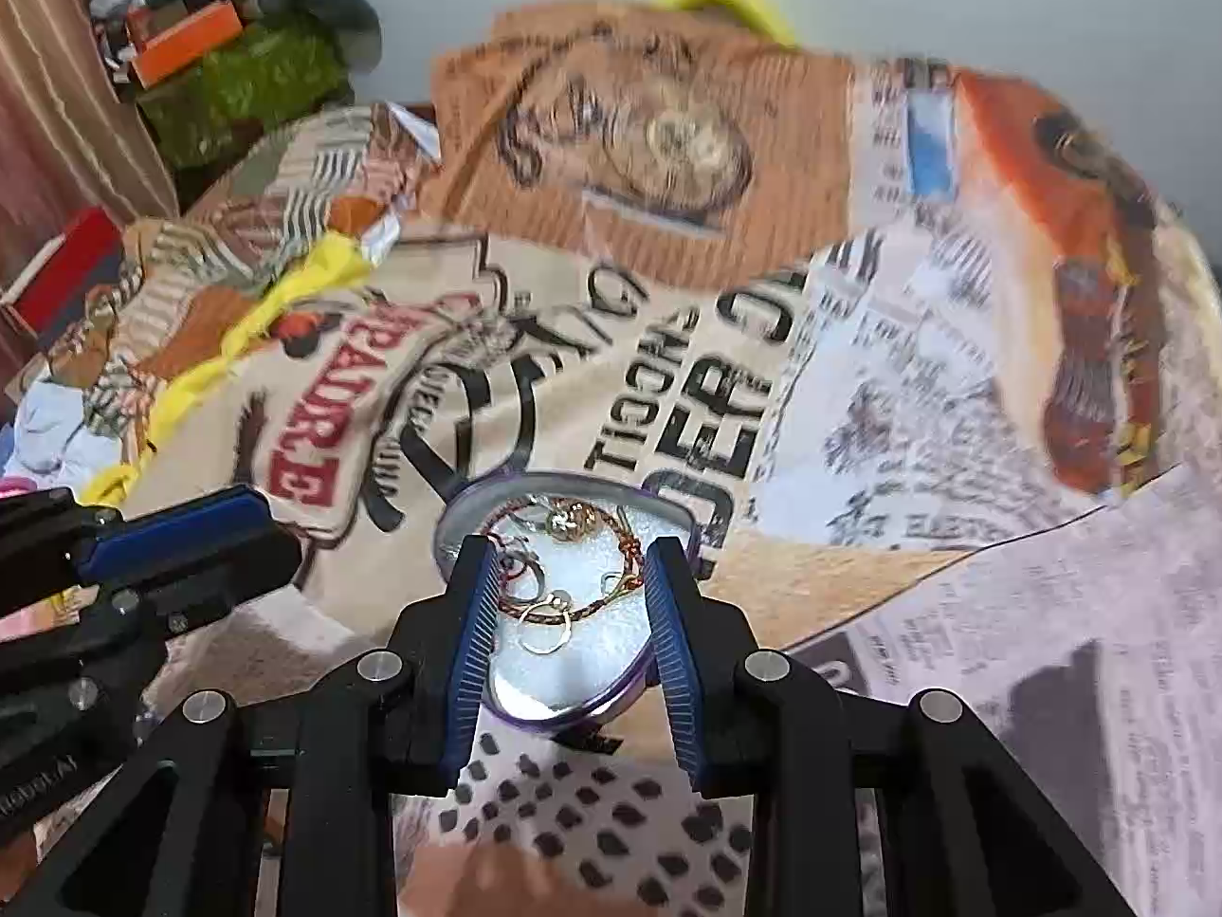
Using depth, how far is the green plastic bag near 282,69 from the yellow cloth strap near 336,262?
46 in
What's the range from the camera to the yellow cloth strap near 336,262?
19 in
